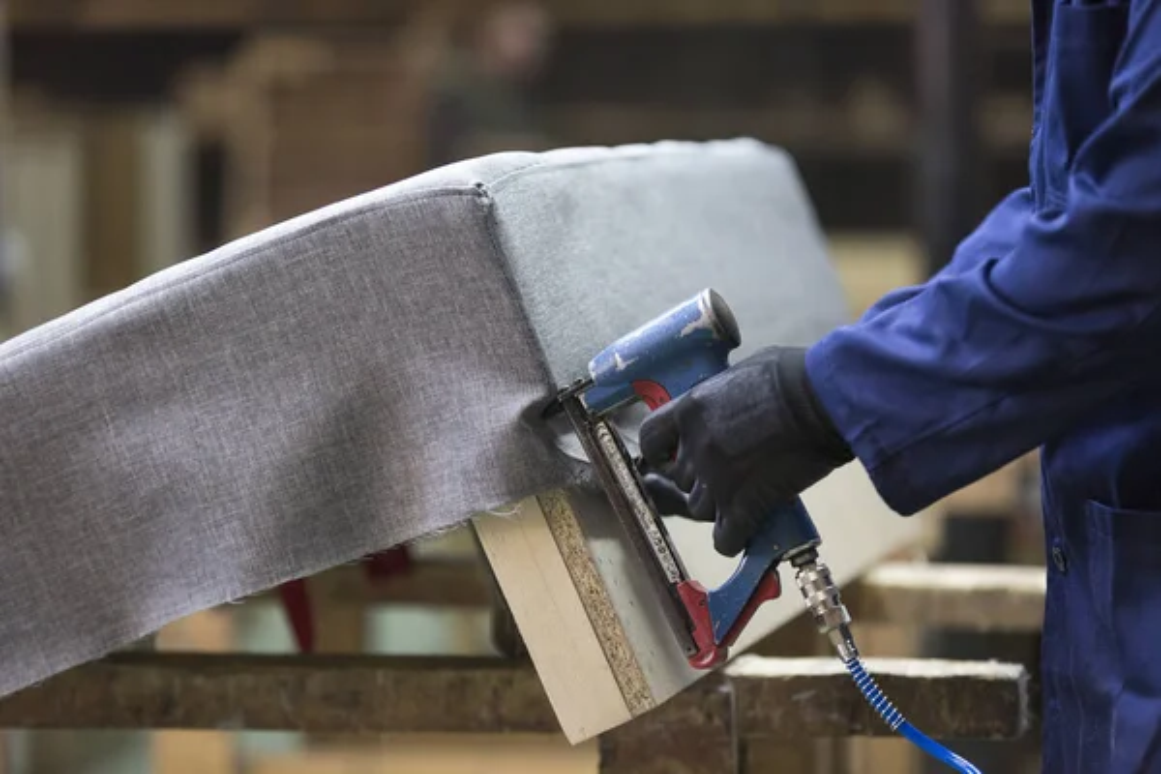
Before I do anything, I need to know how wide the black glove near <742, 446> is. In m, please.

0.12 m

What's the straight distance from the black glove near <742, 446> over to the wooden plank near <865, 598> (m)?

0.63 m

Which is nearest the camera out of the wooden plank near <865, 598> and the particle board panel near <622, 608>?

The particle board panel

What's farther from the viewpoint: the black glove near <742, 446> or the coverall sleeve near <972, 246>?

The coverall sleeve

